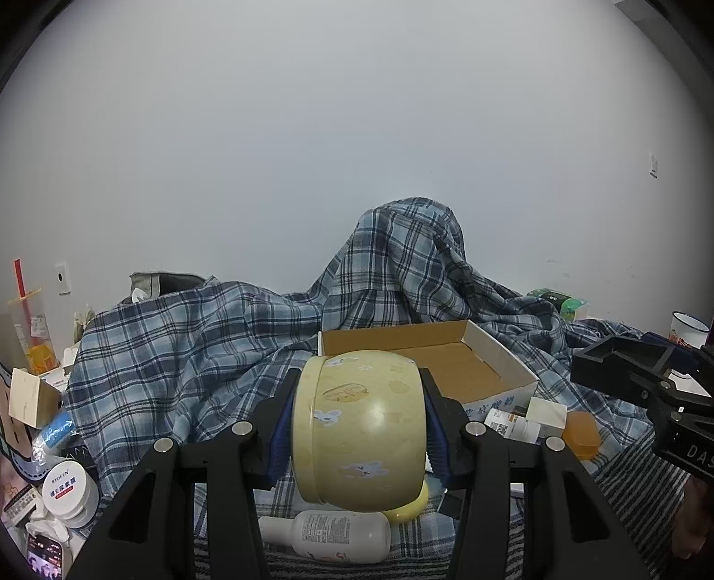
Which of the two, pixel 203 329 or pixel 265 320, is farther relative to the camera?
pixel 265 320

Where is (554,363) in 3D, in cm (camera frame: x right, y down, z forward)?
(30.2, 10.8, 33.5)

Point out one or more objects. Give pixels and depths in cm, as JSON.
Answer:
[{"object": "round yellow tin", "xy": [359, 431], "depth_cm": 7.7}, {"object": "white bottle", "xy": [331, 530], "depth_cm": 12.2}, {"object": "small white box", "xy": [546, 413], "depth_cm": 22.6}]

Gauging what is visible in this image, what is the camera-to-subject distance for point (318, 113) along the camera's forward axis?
46.6 centimetres

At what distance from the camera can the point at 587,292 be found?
2.096 feet

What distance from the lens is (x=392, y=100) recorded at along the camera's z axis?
46.8 centimetres

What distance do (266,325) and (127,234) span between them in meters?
0.45

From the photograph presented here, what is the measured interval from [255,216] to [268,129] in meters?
0.18

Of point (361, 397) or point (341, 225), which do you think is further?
point (341, 225)

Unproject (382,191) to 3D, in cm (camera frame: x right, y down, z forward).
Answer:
(4.9, -19.4, 52.3)

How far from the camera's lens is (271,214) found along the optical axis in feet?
1.68

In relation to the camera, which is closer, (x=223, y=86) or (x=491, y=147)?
(x=223, y=86)

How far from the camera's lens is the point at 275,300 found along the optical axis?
17.66 inches

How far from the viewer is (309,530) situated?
0.12m

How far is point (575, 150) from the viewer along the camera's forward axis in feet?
1.69

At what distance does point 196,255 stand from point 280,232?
193mm

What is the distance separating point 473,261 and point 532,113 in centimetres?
42.8

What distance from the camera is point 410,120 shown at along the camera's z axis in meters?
0.48
